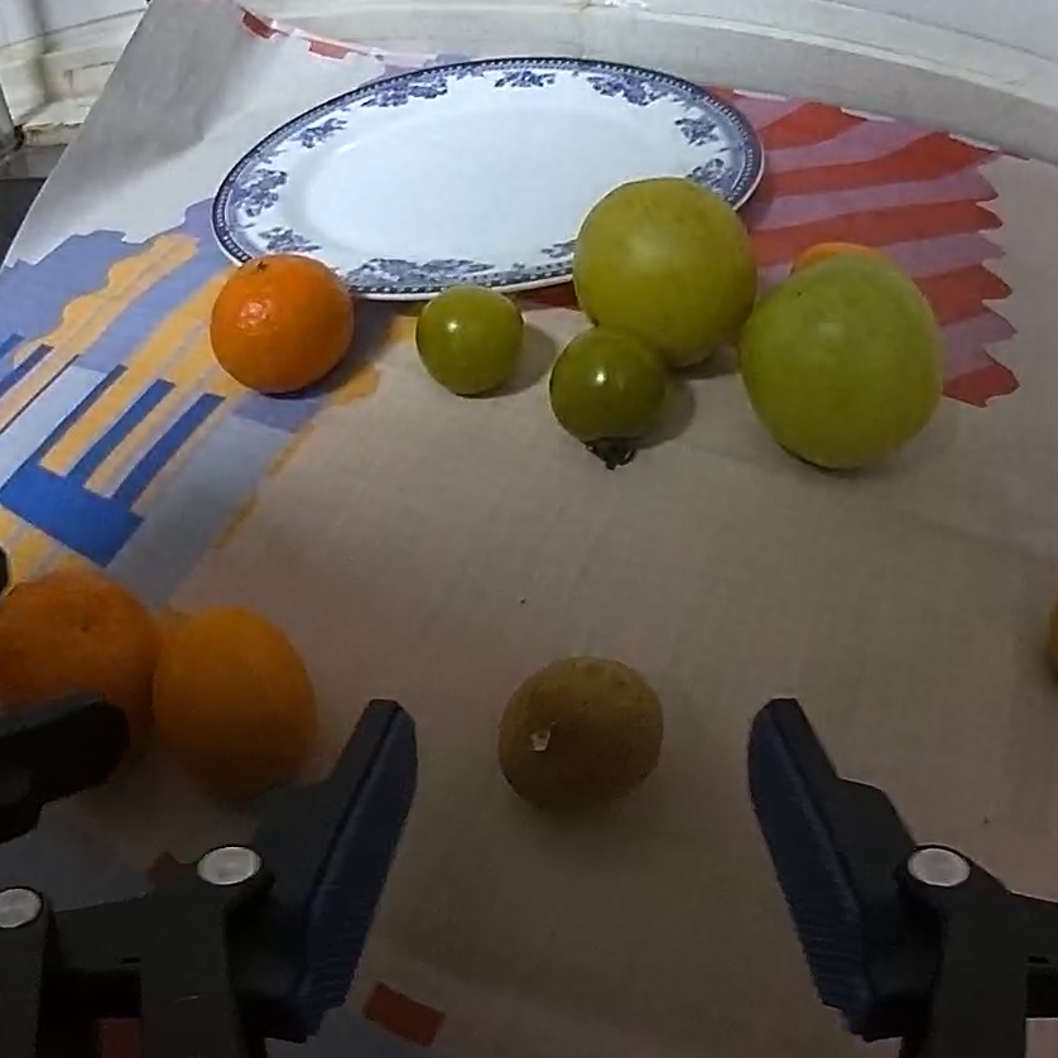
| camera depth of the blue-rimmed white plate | 0.28 m. |
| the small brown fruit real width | 0.03 m. |
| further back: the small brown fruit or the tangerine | The tangerine. |
